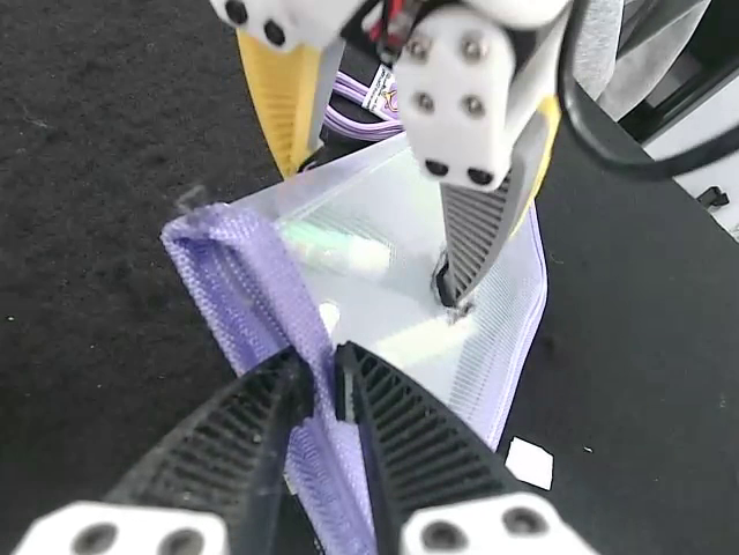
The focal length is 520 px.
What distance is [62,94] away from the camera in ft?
0.822

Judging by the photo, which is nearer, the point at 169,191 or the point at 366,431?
the point at 366,431

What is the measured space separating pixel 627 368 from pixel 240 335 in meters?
0.245

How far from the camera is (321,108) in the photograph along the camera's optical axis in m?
0.154

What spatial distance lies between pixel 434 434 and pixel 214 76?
0.834ft

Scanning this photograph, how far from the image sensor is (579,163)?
37.7 cm

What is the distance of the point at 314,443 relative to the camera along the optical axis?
0.140 meters

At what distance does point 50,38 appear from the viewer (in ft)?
0.863

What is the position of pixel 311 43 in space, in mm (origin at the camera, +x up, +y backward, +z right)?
(49, -113, -11)

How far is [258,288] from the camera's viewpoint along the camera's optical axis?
131 mm

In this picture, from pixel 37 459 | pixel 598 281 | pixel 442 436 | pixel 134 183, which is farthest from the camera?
pixel 598 281

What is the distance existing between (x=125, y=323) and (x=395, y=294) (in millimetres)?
112

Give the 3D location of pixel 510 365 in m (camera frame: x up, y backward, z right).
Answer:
(-0.048, -0.267, 0.075)

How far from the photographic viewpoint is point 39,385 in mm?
191

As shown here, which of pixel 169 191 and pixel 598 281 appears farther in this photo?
pixel 598 281

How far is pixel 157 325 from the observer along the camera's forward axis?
0.708ft

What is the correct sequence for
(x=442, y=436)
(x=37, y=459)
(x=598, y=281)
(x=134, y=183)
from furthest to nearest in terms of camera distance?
1. (x=598, y=281)
2. (x=134, y=183)
3. (x=37, y=459)
4. (x=442, y=436)

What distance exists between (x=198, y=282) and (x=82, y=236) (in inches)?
4.61

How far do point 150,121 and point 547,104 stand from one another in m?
0.207

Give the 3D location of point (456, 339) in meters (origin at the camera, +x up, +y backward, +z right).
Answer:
(-0.032, -0.247, 0.044)

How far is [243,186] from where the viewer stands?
262mm

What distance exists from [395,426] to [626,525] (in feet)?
0.697
